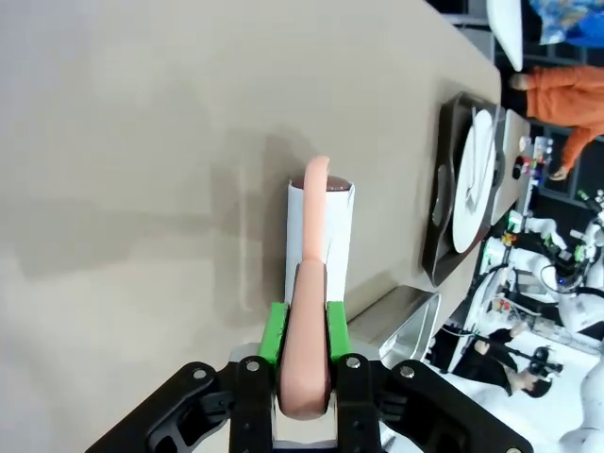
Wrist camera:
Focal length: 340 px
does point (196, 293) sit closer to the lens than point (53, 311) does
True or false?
False
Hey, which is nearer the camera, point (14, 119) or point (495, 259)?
point (14, 119)
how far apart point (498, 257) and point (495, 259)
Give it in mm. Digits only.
26
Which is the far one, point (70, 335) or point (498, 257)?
point (498, 257)
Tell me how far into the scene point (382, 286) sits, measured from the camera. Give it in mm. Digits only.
403
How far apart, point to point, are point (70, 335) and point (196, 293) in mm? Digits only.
81
